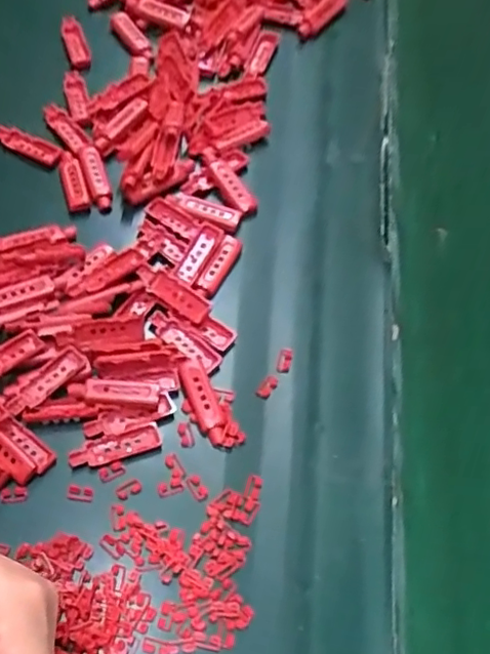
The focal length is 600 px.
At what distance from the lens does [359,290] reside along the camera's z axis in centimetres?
42.5

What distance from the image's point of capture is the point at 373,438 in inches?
14.75

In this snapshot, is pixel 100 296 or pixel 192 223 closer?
pixel 100 296

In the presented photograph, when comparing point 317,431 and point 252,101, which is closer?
point 317,431

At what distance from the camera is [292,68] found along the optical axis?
0.562m

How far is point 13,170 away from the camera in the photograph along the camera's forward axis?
468mm

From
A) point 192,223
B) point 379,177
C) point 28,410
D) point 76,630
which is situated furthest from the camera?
point 379,177

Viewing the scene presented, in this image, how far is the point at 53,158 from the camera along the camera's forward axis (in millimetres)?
470

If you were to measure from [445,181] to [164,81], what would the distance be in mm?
224

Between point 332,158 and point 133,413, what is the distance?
0.254 m

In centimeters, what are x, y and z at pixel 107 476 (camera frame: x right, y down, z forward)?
(-7.9, 8.5, 32.9)

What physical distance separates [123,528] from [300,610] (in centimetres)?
10.5

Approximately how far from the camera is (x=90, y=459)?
12.96 inches

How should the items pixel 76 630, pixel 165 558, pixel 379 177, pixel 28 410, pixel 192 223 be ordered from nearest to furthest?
pixel 76 630, pixel 165 558, pixel 28 410, pixel 192 223, pixel 379 177

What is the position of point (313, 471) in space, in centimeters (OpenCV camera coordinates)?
(3.9, 8.5, 35.1)

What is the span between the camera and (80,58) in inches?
21.05

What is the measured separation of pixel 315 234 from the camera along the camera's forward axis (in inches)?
17.90

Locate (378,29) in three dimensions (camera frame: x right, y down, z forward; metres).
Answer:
(0.097, -0.223, 0.602)

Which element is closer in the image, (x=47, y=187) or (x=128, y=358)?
(x=128, y=358)

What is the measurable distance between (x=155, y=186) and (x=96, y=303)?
0.108 metres

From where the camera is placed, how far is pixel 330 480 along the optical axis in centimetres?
34.9

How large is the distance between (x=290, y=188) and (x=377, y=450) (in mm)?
208

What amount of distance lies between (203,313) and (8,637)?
25.0 centimetres
